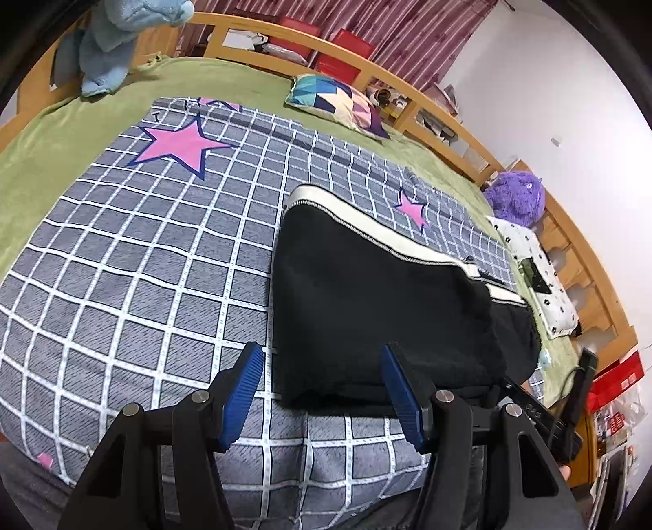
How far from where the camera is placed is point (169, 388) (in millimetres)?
148

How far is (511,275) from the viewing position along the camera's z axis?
2.029ft

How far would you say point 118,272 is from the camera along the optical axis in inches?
6.76

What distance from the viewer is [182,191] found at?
0.26 meters

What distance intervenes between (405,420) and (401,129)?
4.187ft

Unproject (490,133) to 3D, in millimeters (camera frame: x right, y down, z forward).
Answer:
(1345, -1197, 1400)

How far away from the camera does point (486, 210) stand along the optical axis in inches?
43.47

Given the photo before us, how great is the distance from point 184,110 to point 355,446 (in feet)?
1.86

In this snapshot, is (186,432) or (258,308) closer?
(186,432)

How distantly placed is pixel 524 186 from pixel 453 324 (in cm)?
130.4

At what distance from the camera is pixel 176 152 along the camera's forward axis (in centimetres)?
29.0

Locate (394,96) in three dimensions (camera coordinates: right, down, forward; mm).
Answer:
(568, -1478, 1518)

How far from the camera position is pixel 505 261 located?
0.63 metres

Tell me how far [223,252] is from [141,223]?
0.10 meters

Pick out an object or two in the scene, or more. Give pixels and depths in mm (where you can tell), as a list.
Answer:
- patchwork pillow [338,104]: 649 mm
- purple plush [516,198]: 1024 mm
- blue plush [110,45]
- wooden bed rail [457,135]
- green sheet [41,171]
- checked quilt [135,285]: 174 mm

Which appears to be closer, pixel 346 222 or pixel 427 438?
pixel 427 438

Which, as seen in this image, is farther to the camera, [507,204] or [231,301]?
[507,204]

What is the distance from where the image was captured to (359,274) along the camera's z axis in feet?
0.94
